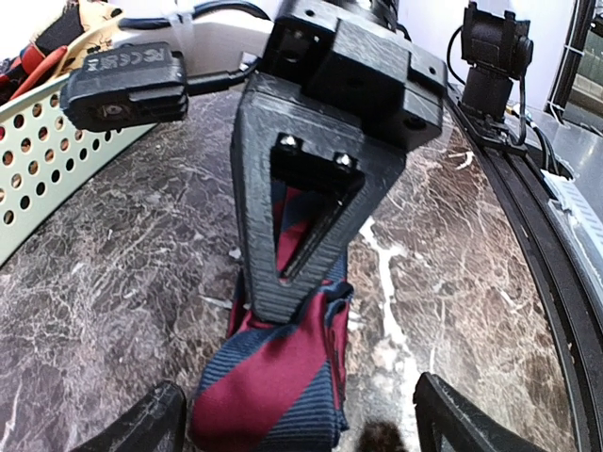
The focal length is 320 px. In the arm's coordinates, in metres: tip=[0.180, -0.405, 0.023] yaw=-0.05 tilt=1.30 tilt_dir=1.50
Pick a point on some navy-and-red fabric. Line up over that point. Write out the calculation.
Navy-and-red fabric: at (270, 393)
Where the gripper would land: (301, 398)
Gap right in the picture ≈ -0.010 m
Gap up in the picture ≈ -0.004 m
Picture right, in the arm's axes = (cos(yaw), sin(yaw)) = (cos(-0.05), sin(-0.05)) = (0.999, -0.050)
Picture up, in the arm's axes = (-sin(yaw), cos(yaw)) = (0.050, 0.999)
Move = gap right × picture right + gap up × picture up = -0.010 × (0.999, -0.050) + (-0.004) × (0.050, 0.999) = (-0.010, -0.003) m
New position = tip + move = (0.180, -0.405) + (-0.010, -0.003) = (0.170, -0.408) m
Length of the move = √((-0.010)² + (-0.003)²) = 0.010 m
Already lined up (within 0.02 m)? 0.010 < 0.02, so yes
